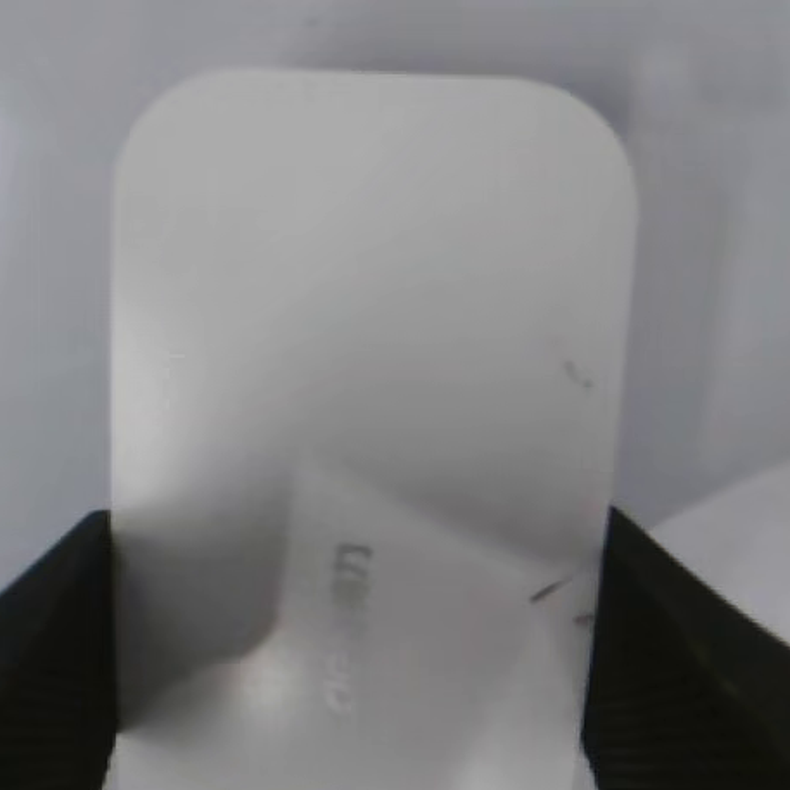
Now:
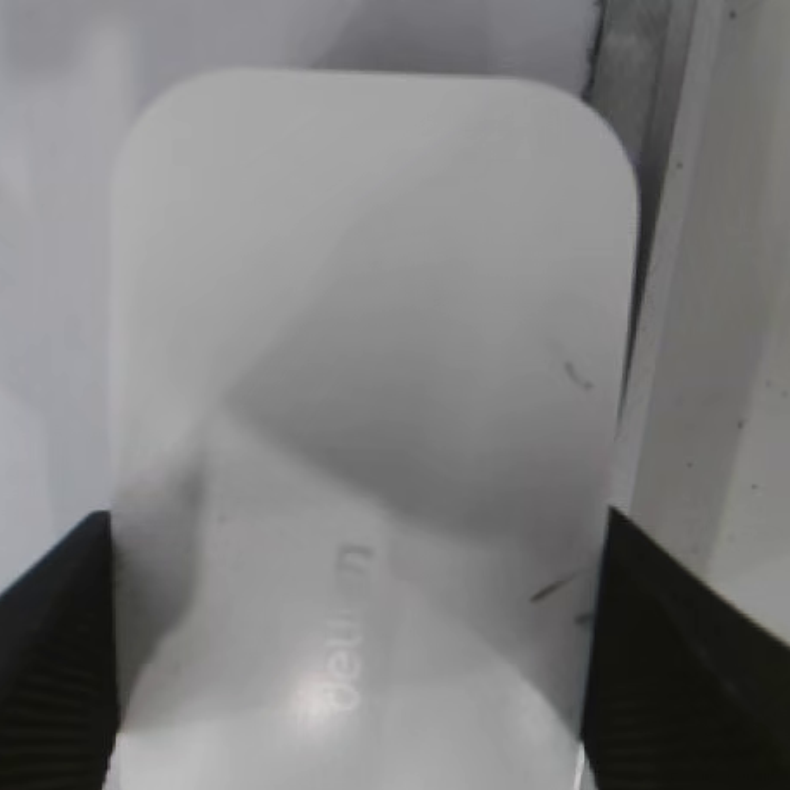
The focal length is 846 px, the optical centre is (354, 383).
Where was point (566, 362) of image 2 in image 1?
moved
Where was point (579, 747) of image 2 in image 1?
moved
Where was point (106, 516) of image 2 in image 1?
on the gripper
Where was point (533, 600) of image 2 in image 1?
moved
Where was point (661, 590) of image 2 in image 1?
on the gripper
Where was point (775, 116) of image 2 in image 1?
out of view
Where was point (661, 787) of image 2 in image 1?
on the gripper
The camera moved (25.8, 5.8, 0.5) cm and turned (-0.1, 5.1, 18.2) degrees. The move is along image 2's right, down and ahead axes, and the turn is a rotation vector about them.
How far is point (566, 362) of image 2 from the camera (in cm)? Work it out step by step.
In image 1: it moved, so can't triangulate
Depth by eye ≈ 9.7 cm
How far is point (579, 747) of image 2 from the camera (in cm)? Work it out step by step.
In image 1: it moved, so can't triangulate
Depth by eye ≈ 10.6 cm
